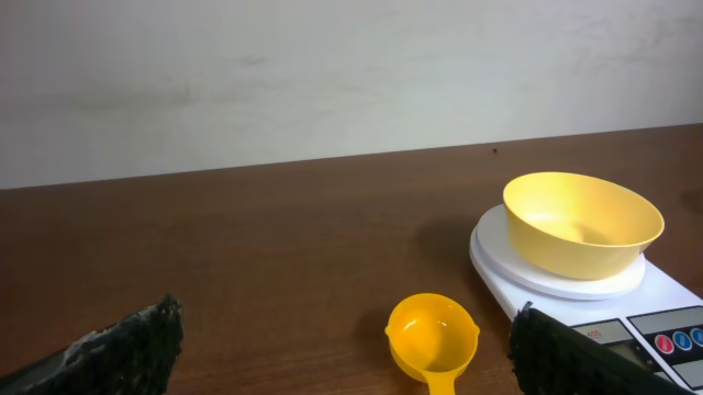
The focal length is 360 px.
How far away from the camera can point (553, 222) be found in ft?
1.173

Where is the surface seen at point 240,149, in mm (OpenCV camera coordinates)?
(-188, -82, 602)

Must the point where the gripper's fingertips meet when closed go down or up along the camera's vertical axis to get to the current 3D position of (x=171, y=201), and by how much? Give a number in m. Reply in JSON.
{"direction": "up", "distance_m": 0.029}

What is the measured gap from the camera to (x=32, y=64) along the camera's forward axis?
1.629ft

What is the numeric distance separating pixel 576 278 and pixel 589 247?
0.135ft

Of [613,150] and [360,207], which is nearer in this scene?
[360,207]

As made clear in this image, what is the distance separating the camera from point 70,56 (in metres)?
0.500

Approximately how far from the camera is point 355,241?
41.4 cm

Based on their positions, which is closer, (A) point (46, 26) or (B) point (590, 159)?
(A) point (46, 26)

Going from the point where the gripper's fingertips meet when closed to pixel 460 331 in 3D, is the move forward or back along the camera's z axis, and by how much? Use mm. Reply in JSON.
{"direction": "forward", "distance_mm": 172}

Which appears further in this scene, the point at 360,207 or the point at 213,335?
the point at 360,207

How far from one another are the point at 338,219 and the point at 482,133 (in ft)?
1.155

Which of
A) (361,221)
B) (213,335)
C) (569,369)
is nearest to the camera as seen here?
(569,369)

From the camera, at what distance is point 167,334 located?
0.289 ft

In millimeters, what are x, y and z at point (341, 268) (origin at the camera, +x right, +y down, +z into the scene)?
(-11, 74, 375)

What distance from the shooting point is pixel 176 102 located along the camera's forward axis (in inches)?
21.68

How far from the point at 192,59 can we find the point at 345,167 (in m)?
0.282

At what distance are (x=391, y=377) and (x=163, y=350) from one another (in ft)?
0.714

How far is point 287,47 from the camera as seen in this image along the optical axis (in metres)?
0.538

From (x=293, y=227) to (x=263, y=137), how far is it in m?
0.220

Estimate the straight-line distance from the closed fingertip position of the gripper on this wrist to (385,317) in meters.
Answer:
0.234

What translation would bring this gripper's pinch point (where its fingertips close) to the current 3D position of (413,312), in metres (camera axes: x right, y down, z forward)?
(0.050, 0.056, 0.185)

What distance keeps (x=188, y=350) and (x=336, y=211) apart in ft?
0.790

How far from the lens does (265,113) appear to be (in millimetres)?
580

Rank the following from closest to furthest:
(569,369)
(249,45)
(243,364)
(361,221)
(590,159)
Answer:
(569,369), (243,364), (361,221), (249,45), (590,159)

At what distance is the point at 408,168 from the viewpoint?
58.1 centimetres

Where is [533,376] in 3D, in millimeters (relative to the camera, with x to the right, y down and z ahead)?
(46, 45, 89)
